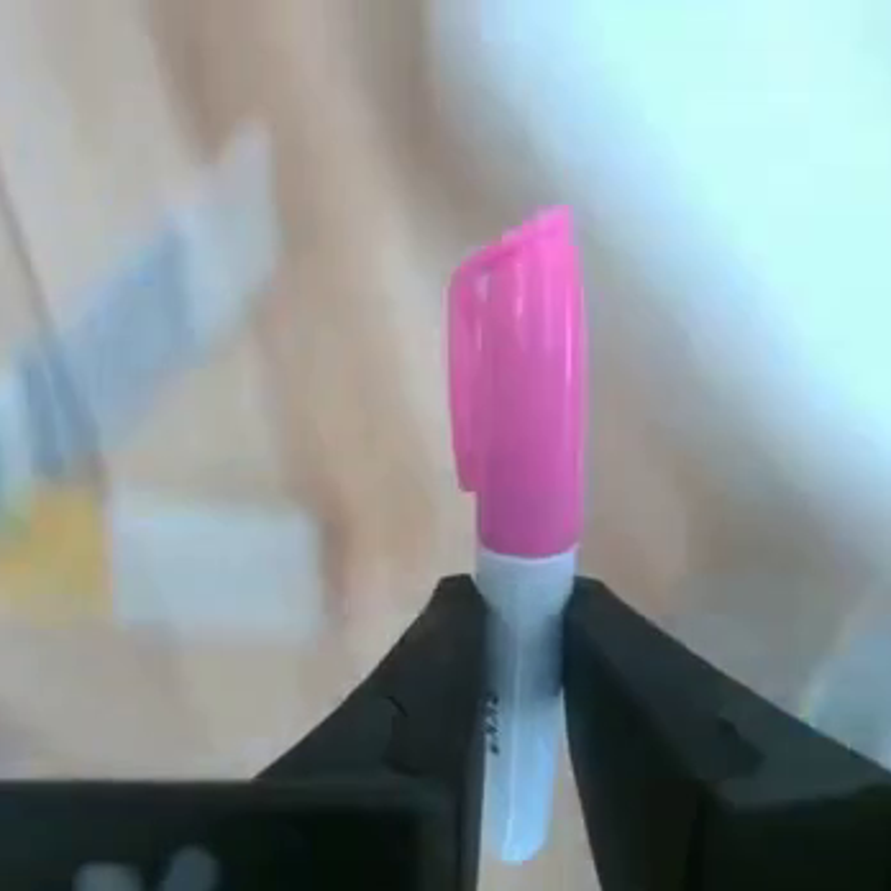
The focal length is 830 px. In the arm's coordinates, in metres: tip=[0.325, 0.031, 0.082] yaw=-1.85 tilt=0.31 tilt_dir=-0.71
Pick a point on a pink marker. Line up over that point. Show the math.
Pink marker: pixel (518, 385)
Where the gripper would land: (432, 510)
Offset right in the image ≈ -0.005 m (measured parallel to the ground, though from here the point appears right of the landing spot)
Offset up in the image ≈ 0.029 m
Image right, in the arm's axes = (cos(yaw), sin(yaw)) = (cos(-1.85), sin(-1.85)) = (-0.276, -0.961)
Image up, in the arm's axes = (-sin(yaw), cos(yaw)) = (0.961, -0.276)
Move = offset right · image right + offset up · image up = -0.005 · (-0.276, -0.961) + 0.029 · (0.961, -0.276) = (0.029, -0.003) m
Target = tip + move = (0.325, 0.031) + (0.029, -0.003) = (0.354, 0.028) m
Distance to move = √(0.029² + (-0.003)²) = 0.029 m
Lined up already (within 0.02 m)? 0.029 ≥ 0.02, so no
